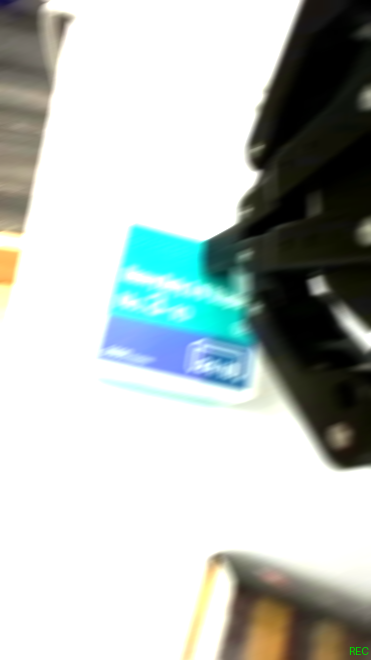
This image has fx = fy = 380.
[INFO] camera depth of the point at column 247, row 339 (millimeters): 168
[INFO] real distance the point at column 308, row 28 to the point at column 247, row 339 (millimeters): 109
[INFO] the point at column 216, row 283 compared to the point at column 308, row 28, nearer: point at column 308, row 28
